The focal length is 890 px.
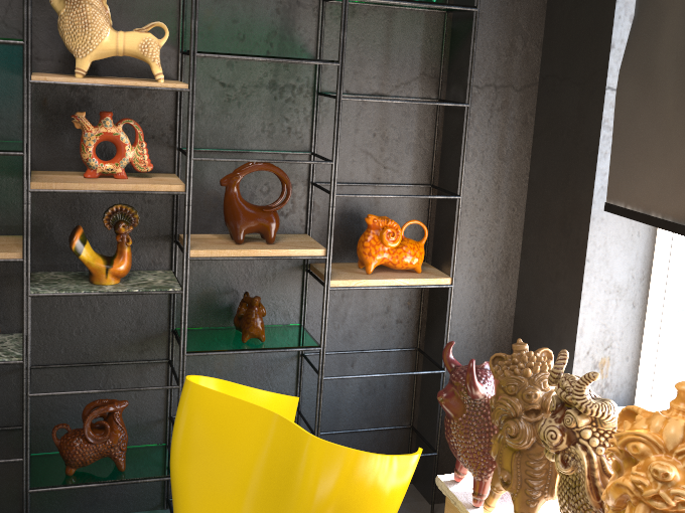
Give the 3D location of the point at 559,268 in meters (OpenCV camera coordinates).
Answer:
(0.79, 0.04, 3.22)

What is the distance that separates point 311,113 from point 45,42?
0.95 m

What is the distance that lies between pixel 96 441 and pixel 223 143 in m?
1.12

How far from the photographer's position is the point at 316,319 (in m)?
3.48

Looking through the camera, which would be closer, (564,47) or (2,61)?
(2,61)

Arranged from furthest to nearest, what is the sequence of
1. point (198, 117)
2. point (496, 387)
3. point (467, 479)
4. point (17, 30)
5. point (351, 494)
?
1. point (198, 117)
2. point (17, 30)
3. point (467, 479)
4. point (496, 387)
5. point (351, 494)

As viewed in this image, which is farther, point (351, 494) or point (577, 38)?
point (577, 38)

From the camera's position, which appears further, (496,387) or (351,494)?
(496,387)

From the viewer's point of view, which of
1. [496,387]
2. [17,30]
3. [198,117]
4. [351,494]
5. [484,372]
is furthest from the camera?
[198,117]

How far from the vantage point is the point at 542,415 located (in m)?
2.24

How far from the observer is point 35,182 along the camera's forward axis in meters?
2.79

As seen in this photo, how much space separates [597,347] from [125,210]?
67.4 inches

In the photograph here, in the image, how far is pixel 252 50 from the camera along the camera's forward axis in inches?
124

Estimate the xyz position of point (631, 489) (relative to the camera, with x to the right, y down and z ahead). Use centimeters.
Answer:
(54, 44, 169)

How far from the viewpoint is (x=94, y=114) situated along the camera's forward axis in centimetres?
304

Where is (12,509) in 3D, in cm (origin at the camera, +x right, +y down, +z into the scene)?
(-119, 91, 328)

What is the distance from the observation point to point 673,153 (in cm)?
261

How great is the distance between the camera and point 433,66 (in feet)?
11.1

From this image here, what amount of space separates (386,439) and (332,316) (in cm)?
60

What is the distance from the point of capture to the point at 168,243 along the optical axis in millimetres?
3229

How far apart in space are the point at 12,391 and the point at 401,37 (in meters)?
1.90

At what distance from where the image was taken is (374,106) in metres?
3.35

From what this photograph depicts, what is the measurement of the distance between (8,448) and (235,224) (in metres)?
1.14
